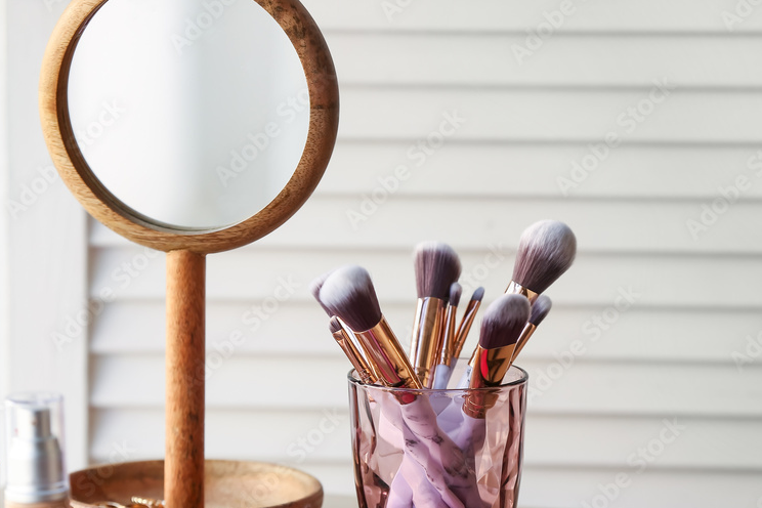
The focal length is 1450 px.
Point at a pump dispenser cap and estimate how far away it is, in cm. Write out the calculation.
Pixel: (35, 449)
Endpoints: (33, 393), (37, 501)
Size in pixels = √((37 - 33)² + (501 - 393)²) = 108 px
Real size ≈ 4.7 cm
Depth = focal length · real size / size in pixels = 1450 · 4.7 / 108 = 63.1 cm
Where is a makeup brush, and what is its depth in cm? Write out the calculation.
Pixel: (431, 303)
Endpoints: (421, 386), (438, 242)
Size in pixels = √((438 - 421)² + (386 - 242)²) = 145 px
Real size ≈ 8.1 cm
Depth = focal length · real size / size in pixels = 1450 · 8.1 / 145 = 81.0 cm
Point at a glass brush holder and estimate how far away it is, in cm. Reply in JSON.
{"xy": [437, 473], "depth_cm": 75.9}
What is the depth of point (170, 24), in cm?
84.2
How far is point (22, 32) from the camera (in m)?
1.104
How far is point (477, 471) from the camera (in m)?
0.766
